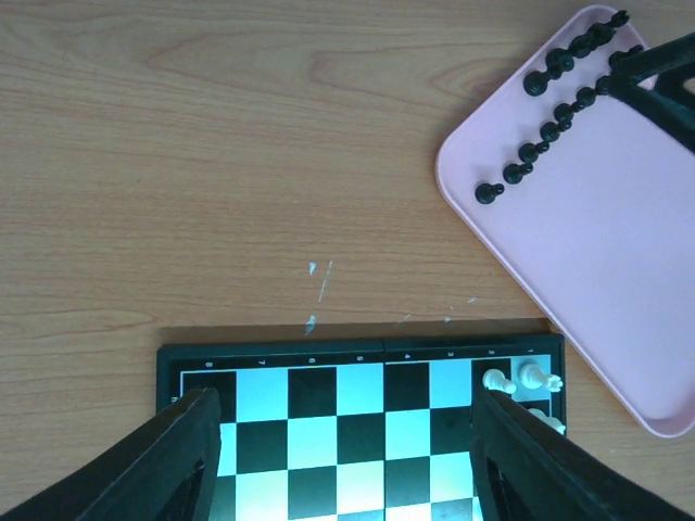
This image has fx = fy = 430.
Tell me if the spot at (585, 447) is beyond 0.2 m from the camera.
Yes
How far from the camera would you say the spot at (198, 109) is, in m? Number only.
0.278
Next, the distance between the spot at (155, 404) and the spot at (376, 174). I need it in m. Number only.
0.207
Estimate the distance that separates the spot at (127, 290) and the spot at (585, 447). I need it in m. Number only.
0.359
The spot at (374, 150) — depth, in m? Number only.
0.304
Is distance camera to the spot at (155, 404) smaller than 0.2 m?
No
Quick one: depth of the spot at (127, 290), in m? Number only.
0.265
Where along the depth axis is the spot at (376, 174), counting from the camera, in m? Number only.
0.303
